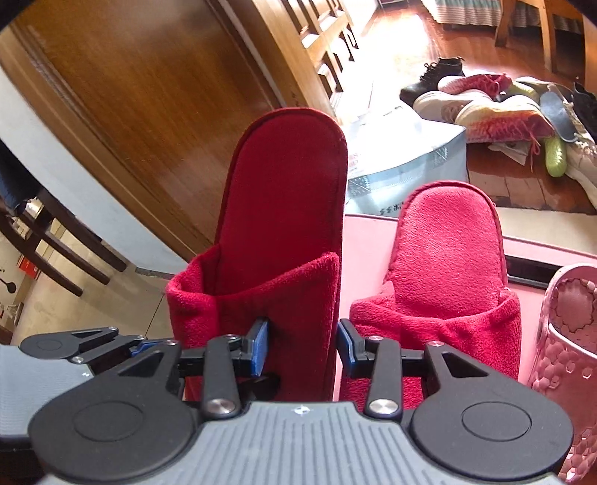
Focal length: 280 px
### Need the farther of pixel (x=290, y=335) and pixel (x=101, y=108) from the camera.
Pixel (x=101, y=108).

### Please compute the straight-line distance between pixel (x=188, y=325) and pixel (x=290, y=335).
~2.2 inches.

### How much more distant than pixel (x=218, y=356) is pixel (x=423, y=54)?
~37.4 inches.

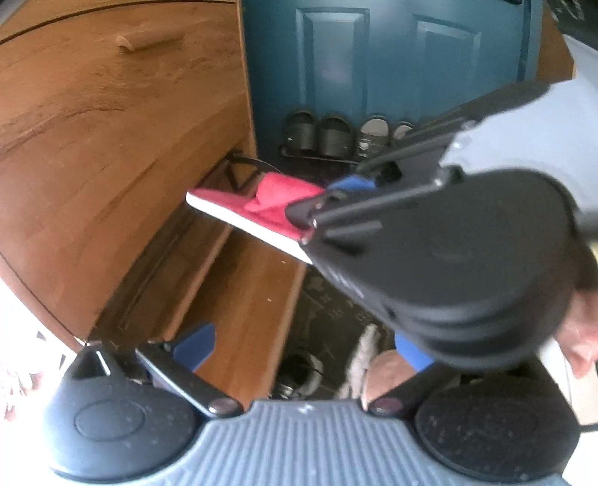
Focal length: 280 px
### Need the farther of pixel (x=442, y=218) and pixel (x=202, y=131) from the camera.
Pixel (x=202, y=131).

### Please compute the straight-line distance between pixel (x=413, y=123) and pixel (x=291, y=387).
~31.8 inches.

